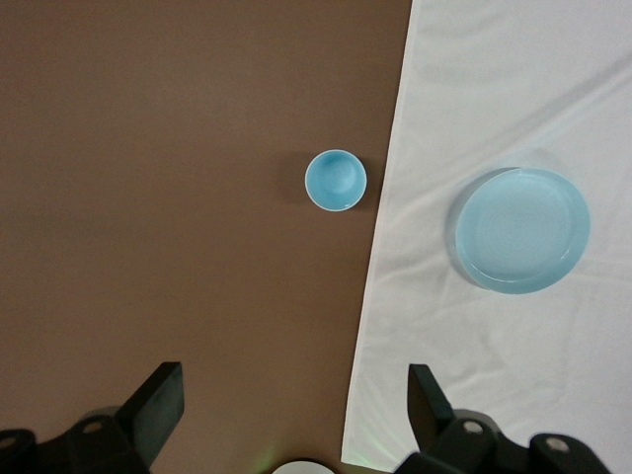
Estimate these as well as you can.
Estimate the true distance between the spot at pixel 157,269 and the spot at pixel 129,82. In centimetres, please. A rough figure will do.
approx 28 centimetres
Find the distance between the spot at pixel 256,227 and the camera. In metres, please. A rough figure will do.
Somewhere near 0.58 metres.
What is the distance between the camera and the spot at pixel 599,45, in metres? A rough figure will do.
Maybe 0.49 metres.
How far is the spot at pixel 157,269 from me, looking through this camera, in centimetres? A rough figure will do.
The spot at pixel 157,269 sits about 61 centimetres away.
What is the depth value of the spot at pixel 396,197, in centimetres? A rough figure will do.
The depth is 55 centimetres.
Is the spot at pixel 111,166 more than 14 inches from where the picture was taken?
yes
